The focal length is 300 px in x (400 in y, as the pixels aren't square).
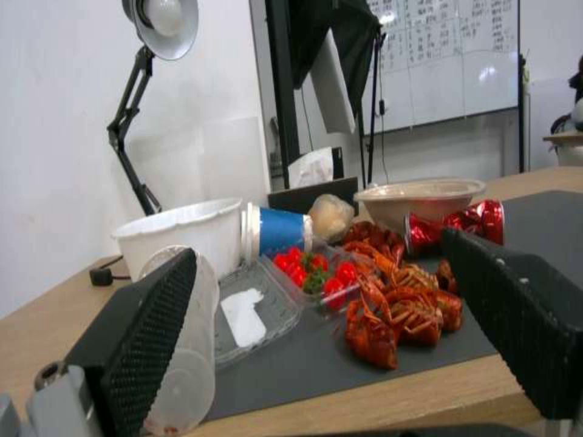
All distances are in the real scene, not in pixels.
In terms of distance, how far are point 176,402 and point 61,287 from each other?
61.7 cm

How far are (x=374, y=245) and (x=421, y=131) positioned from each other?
2.85 metres

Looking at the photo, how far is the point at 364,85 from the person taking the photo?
4.565 feet

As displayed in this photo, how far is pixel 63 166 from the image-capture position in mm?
781

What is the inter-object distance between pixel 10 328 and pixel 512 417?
71.7cm

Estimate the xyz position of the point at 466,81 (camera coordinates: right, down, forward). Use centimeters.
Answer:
(154.0, -94.1, 259.9)

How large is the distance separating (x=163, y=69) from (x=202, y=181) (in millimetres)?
240

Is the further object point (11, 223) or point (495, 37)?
point (495, 37)

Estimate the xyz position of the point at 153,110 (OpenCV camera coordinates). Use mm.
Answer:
(-369, -225, 780)

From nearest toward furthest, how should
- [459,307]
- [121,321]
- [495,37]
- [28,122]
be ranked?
1. [121,321]
2. [459,307]
3. [28,122]
4. [495,37]

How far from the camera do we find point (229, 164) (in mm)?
786

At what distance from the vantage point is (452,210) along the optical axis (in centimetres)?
42.7

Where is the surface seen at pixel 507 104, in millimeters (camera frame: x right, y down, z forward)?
(1937, -804, 2647)

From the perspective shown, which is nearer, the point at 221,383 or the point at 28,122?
the point at 221,383

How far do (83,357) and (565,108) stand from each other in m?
3.65

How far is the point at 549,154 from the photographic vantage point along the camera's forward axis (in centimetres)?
268.2

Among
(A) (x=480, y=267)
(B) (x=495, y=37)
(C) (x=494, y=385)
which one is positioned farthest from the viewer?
(B) (x=495, y=37)

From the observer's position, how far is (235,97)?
784 millimetres

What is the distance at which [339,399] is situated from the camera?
0.749ft

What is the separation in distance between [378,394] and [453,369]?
0.06 metres

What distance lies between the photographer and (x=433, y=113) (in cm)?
262.2

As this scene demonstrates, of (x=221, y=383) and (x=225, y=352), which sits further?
(x=225, y=352)

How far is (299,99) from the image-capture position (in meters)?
2.74
